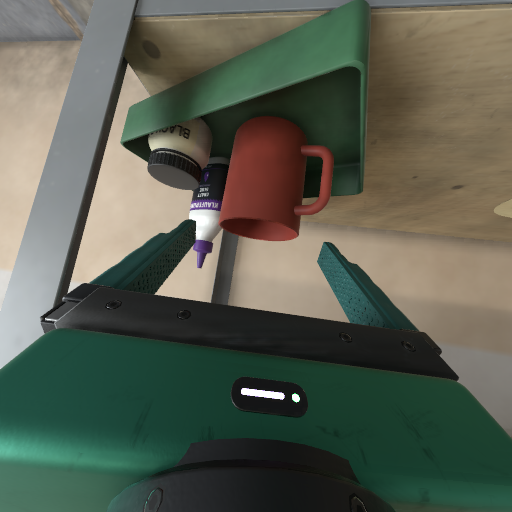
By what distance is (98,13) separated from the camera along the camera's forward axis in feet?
0.517

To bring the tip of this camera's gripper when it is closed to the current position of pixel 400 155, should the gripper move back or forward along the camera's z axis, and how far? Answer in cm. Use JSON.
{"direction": "forward", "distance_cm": 5.3}

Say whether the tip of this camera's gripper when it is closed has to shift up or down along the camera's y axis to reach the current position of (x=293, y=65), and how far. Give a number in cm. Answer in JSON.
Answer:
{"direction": "up", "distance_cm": 11.7}

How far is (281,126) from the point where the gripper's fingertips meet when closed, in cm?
12.9

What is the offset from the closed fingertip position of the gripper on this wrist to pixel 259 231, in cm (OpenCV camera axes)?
(0.2, -2.2, 9.3)

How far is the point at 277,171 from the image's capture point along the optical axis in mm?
212

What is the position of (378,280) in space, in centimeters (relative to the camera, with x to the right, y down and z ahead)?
(32.1, 6.4, 52.9)

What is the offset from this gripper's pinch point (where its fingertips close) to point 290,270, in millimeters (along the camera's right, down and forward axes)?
(93, 55, 352)

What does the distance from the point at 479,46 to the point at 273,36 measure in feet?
0.483

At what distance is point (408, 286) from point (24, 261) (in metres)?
0.671

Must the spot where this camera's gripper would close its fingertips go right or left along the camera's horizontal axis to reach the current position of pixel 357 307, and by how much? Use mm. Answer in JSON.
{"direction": "right", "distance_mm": 62}

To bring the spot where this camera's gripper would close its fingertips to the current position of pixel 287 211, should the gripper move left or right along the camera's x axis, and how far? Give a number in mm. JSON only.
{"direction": "right", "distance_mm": 30}

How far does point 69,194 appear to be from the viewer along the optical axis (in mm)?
136

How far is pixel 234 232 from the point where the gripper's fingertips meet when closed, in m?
0.087

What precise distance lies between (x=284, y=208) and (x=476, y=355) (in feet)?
2.069

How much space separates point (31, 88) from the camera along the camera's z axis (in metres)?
0.775

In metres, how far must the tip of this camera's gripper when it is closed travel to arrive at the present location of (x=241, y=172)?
0.079

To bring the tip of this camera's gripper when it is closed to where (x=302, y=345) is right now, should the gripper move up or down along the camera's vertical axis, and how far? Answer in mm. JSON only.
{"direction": "down", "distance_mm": 44}

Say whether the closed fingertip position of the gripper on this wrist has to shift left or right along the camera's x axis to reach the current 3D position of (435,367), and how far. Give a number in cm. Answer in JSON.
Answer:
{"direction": "right", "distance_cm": 5.7}

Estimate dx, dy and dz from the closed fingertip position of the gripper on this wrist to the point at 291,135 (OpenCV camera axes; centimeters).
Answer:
(3.6, -11.8, 1.5)
